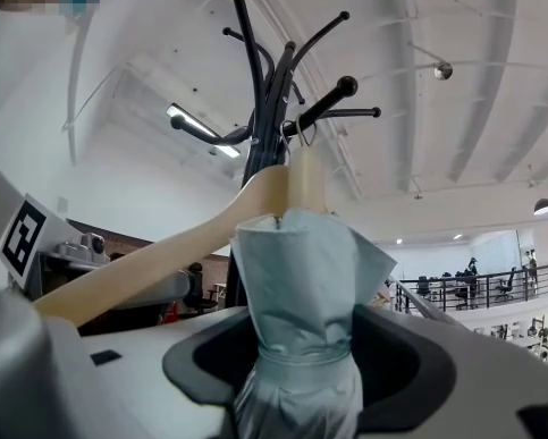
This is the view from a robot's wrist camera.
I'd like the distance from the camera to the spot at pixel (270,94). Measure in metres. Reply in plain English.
Somewhere near 0.23 m.

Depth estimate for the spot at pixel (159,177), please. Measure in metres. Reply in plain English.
3.07 m.

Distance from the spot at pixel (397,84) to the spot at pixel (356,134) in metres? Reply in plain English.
It comes to 1.07 m.

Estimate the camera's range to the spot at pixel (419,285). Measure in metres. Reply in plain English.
Roughly 3.53 m.

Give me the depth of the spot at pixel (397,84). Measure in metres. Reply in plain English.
Close to 1.66 m.

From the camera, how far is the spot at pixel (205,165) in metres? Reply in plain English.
Its depth is about 3.58 m.

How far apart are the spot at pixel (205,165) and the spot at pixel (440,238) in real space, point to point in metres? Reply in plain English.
About 6.18 m, straight-line.

